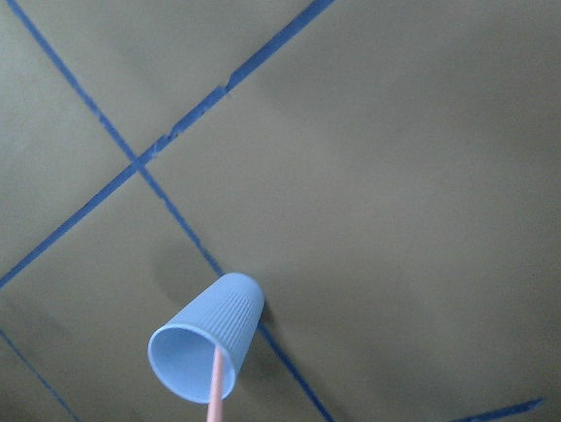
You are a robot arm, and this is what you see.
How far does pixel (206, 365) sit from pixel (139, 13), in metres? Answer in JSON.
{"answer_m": 0.329}
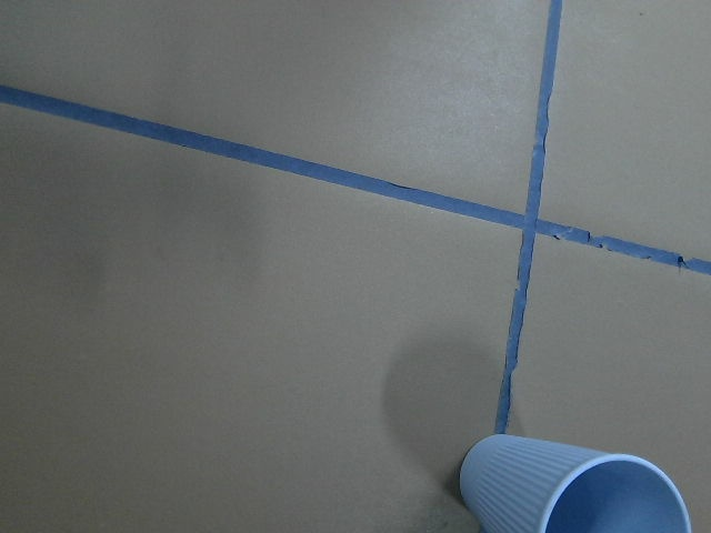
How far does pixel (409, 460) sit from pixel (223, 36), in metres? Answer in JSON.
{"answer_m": 0.291}
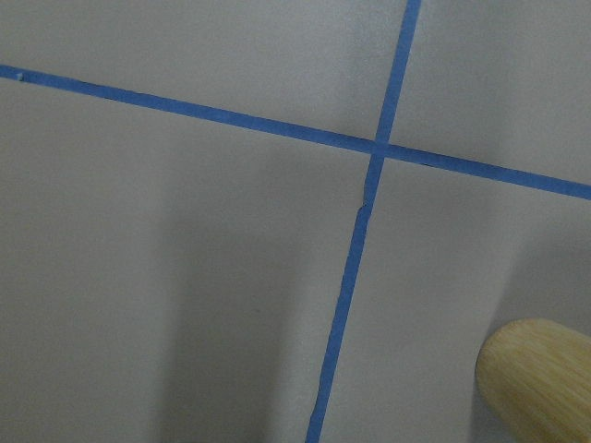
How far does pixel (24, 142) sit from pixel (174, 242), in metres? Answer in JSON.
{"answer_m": 0.146}
